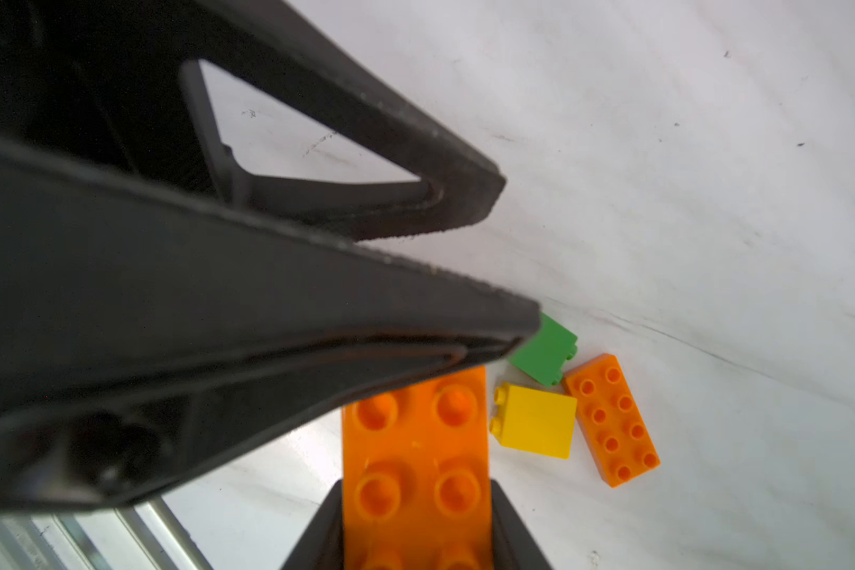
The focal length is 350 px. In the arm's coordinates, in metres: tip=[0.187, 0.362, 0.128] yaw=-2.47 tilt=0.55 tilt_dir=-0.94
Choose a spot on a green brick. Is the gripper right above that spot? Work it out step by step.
Green brick: at (544, 351)
Spot straight below the gripper: (416, 506)
Error right in the picture ≈ 0.074 m
Error up in the picture ≈ 0.035 m
Picture right, in the arm's axes = (cos(yaw), sin(yaw)) = (cos(-2.47), sin(-2.47)) = (-0.783, -0.622)
Picture up, in the arm's axes = (-sin(yaw), cos(yaw)) = (0.622, -0.783)
Move = error right * picture right + error up * picture up = 0.074 * (-0.783, -0.622) + 0.035 * (0.622, -0.783) = (-0.036, -0.073) m
Target = tip + move = (0.187, 0.362) + (-0.036, -0.073) = (0.151, 0.289) m
Length of the move = sqrt((-0.036)^2 + (-0.073)^2) = 0.081 m
Lined up (within 0.02 m)? 0.081 >= 0.02, so no
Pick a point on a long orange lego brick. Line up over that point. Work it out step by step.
Long orange lego brick: at (415, 440)
Spot straight below the gripper: (416, 506)
Error right in the picture ≈ 0.000 m
Error up in the picture ≈ 0.021 m
Picture right, in the arm's axes = (cos(yaw), sin(yaw)) = (cos(-2.47), sin(-2.47)) = (-0.783, -0.622)
Picture up, in the arm's axes = (-sin(yaw), cos(yaw)) = (0.622, -0.783)
Move = error right * picture right + error up * picture up = 0.000 * (-0.783, -0.622) + 0.021 * (0.622, -0.783) = (0.013, -0.016) m
Target = tip + move = (0.187, 0.362) + (0.013, -0.016) = (0.200, 0.346) m
Length of the move = sqrt(0.013^2 + (-0.016)^2) = 0.021 m
Lined up before the move (within 0.02 m)? 0.021 >= 0.02, so no
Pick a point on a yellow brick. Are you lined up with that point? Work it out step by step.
Yellow brick: at (536, 420)
Spot straight below the gripper: (416, 506)
Error right in the picture ≈ 0.068 m
Error up in the picture ≈ 0.000 m
Picture right, in the arm's axes = (cos(yaw), sin(yaw)) = (cos(-2.47), sin(-2.47)) = (-0.783, -0.622)
Picture up, in the arm's axes = (-sin(yaw), cos(yaw)) = (0.622, -0.783)
Move = error right * picture right + error up * picture up = 0.068 * (-0.783, -0.622) + 0.000 * (0.622, -0.783) = (-0.053, -0.042) m
Target = tip + move = (0.187, 0.362) + (-0.053, -0.042) = (0.134, 0.320) m
Length of the move = sqrt((-0.053)^2 + (-0.042)^2) = 0.068 m
Lined up (within 0.02 m)? 0.068 >= 0.02, so no
